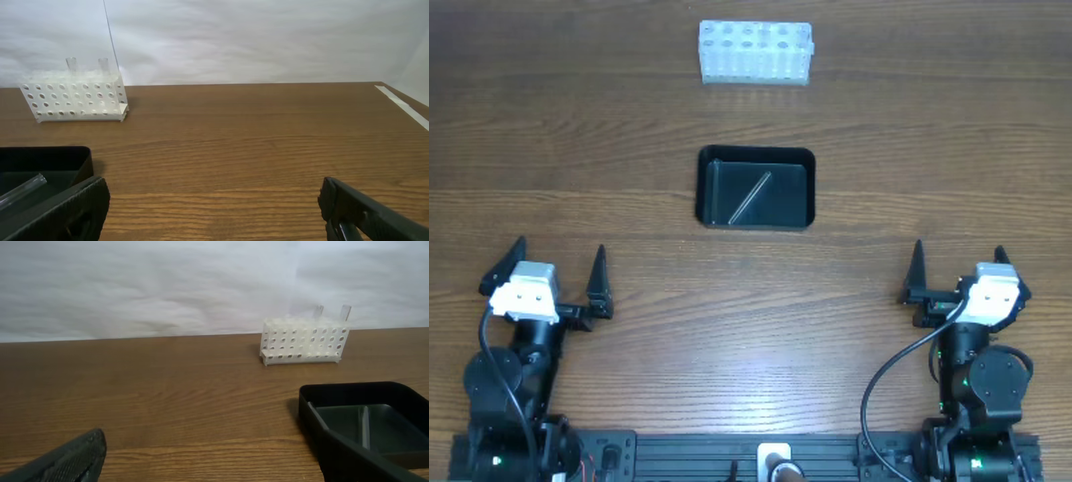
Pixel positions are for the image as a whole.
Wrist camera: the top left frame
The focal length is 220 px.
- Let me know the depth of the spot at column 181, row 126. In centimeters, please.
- 45.0 cm
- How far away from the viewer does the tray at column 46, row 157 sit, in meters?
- 0.326 m
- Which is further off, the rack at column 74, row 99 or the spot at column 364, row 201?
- the rack at column 74, row 99
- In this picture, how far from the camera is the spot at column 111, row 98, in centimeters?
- 44.0 cm
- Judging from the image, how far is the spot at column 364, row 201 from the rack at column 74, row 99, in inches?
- 19.5 in
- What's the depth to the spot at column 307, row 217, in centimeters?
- 27.7 cm
